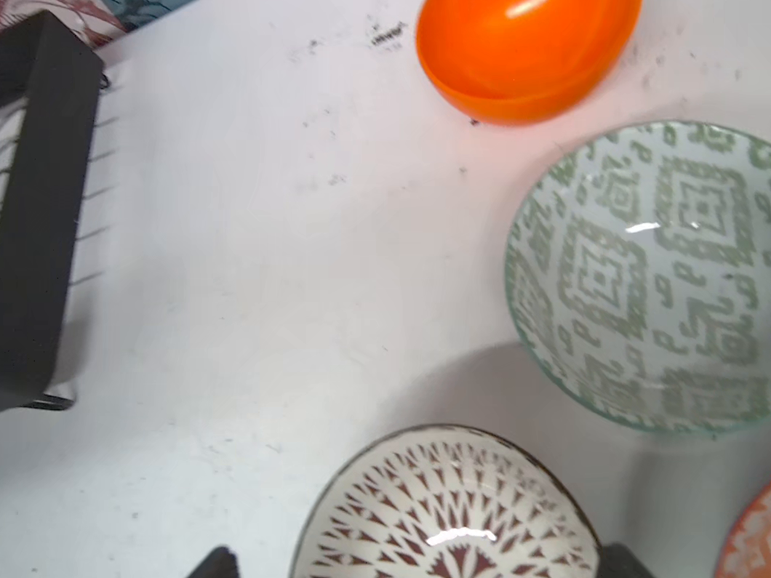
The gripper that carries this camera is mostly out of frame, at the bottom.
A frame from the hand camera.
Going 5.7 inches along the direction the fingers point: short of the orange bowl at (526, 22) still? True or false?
true
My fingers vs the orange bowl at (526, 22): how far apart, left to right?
right 2.3 inches
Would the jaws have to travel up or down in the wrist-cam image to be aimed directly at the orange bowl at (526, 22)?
up
